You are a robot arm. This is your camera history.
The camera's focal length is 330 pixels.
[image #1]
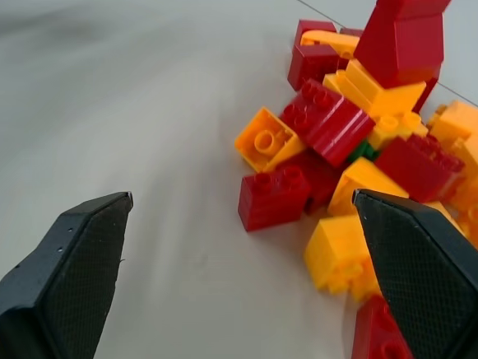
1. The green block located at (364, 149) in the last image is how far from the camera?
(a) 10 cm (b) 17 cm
(b) 17 cm
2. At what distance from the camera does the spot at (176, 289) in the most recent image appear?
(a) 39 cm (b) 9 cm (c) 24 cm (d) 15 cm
(d) 15 cm
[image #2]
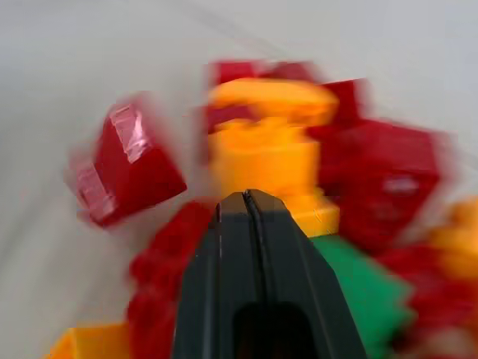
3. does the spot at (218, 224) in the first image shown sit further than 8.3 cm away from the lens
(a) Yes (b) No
(a) Yes
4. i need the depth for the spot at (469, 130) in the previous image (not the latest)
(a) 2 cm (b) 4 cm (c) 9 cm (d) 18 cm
(d) 18 cm
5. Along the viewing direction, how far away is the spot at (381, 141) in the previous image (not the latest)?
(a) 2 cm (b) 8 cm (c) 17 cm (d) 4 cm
(c) 17 cm
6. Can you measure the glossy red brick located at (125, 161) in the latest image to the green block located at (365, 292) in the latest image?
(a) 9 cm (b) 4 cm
(a) 9 cm
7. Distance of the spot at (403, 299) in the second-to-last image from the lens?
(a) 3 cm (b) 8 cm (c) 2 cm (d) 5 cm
(b) 8 cm
